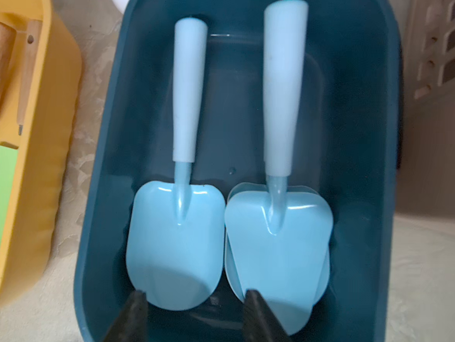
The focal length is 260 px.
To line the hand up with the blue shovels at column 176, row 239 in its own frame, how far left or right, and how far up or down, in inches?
It's 0.6 in left and 1.8 in down in the gripper's frame.

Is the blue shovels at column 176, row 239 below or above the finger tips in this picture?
In the picture, the blue shovels at column 176, row 239 is above the finger tips.

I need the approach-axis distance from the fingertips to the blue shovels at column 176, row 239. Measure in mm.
Looks like 87 mm.

